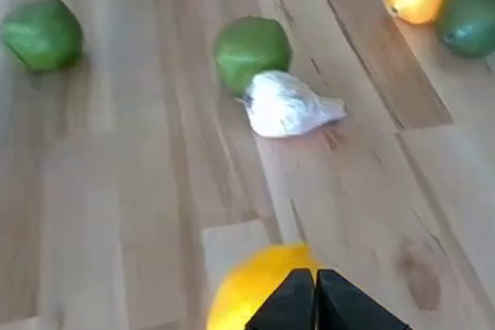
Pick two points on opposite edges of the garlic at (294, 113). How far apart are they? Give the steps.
True size ≈ 3.4 cm
Edge pixels: (294, 77), (294, 134)
Size in the image = 134 - 77 = 57 px
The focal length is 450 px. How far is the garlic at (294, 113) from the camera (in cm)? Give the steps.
Distance = focal length · true size / size in the image = 450 · 3.4 / 57 = 26.8 cm
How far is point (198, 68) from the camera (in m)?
0.323
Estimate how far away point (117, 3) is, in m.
0.363
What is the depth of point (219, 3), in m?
0.364
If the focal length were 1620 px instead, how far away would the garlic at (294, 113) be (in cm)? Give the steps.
Distance = focal length · true size / size in the image = 1620 · 3.4 / 57 = 96.6 cm
